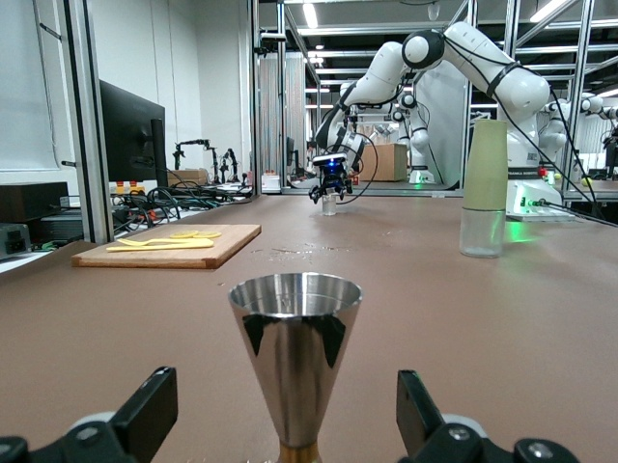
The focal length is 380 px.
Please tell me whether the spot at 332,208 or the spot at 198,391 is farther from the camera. the spot at 332,208
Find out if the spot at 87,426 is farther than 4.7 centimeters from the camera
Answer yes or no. yes
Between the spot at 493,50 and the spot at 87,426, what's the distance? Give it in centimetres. approximately 127.4 centimeters
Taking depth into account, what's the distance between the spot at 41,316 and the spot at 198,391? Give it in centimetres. approximately 24.7 centimeters
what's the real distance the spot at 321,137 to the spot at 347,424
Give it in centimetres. approximately 123.0 centimeters
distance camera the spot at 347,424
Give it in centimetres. approximately 23.3 centimeters
